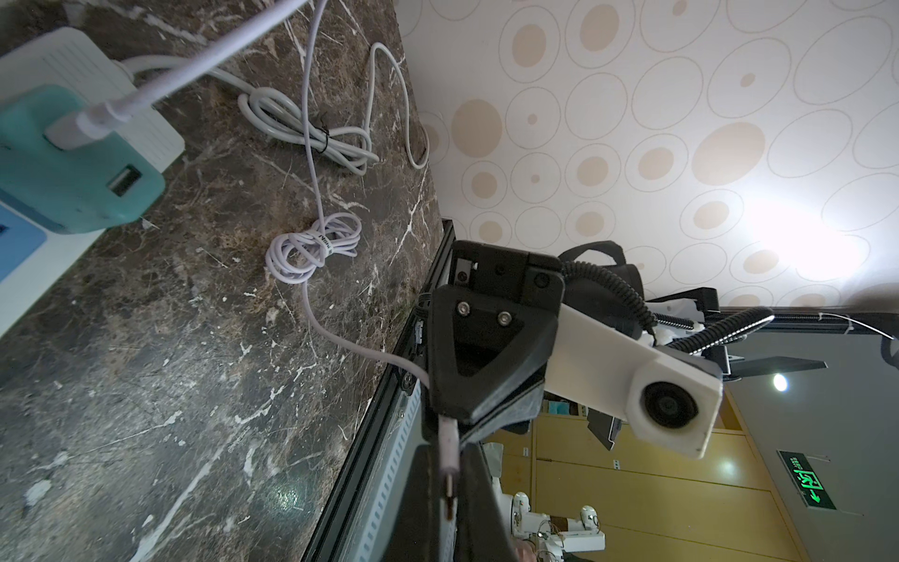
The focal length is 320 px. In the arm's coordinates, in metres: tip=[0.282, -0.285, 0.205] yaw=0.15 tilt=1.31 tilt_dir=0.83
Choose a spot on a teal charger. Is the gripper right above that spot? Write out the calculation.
Teal charger: at (89, 188)
Spot straight below the gripper: (79, 412)
Error right in the image ≈ -0.041 m (measured in the arm's xy plane; from this camera angle, the point appears right of the landing spot)
Error up in the image ≈ 0.082 m
Image right, in the arm's axes = (cos(yaw), sin(yaw)) = (cos(0.15), sin(0.15)) = (0.989, 0.149)
Image up, in the arm's axes = (-sin(yaw), cos(yaw)) = (-0.149, 0.989)
Move = error right * image right + error up * image up = -0.041 * (0.989, 0.149) + 0.082 * (-0.149, 0.989) = (-0.053, 0.075) m
Goal = tip + move = (0.282, -0.285) + (-0.053, 0.075) = (0.229, -0.210) m
Length of the move = sqrt((-0.053)^2 + 0.075^2) = 0.092 m
Lined up (within 0.02 m)? 0.092 >= 0.02, so no
